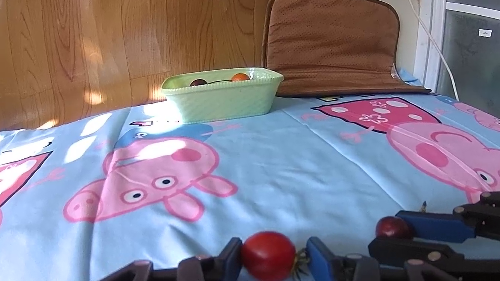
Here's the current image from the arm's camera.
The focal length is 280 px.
I'd like to know the width of the red tomato near (x=266, y=253). (Unit: mm) Tell me briefly. -> Roughly 28 mm.
Say which is more distant from the camera: the red tomato near (x=266, y=253) or the pale green tray near (x=218, y=101). Tell me briefly. -> Farther: the pale green tray
How far from the camera would you say the cartoon-print cloth near (x=70, y=203) is, in mm? Tell me briefly. -> Looks like 205 mm.
